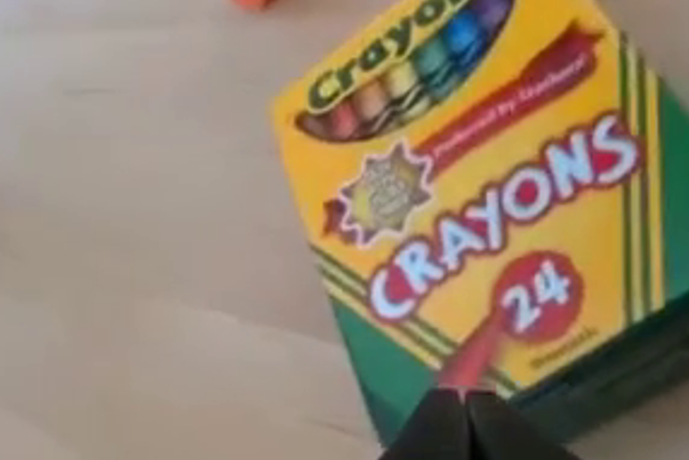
open gripper how much for the crayon box in inches?
Answer: 2.8 inches
From this vantage point, how far off is the crayon box in inches?
Answer: 5.0 inches
